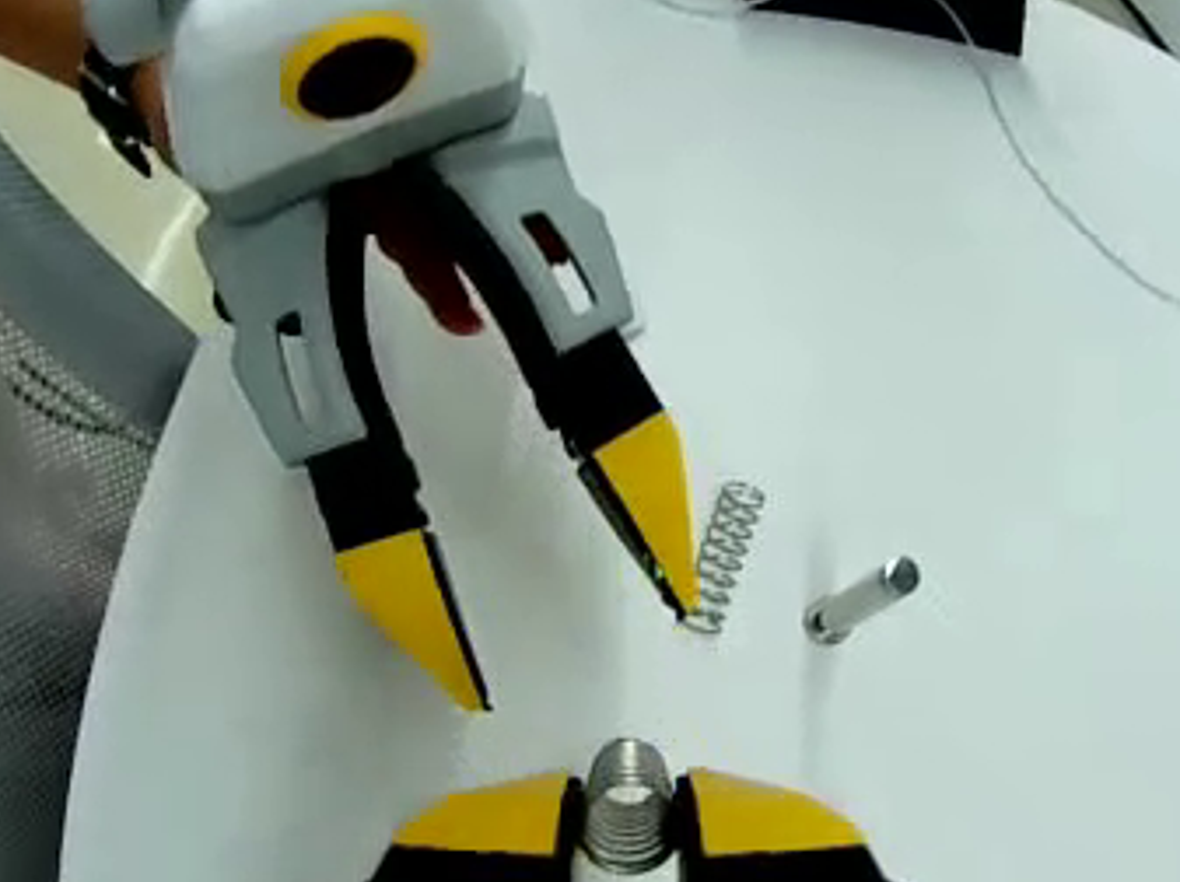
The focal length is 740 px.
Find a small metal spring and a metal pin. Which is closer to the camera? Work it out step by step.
Small metal spring: pixel (737, 509), depth ~ 25.0 cm
Metal pin: pixel (877, 593), depth ~ 19.6 cm
Compare the depths: 19.6 < 25.0
Closer: metal pin
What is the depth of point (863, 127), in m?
0.375
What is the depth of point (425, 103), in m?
0.136
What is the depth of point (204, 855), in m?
0.176
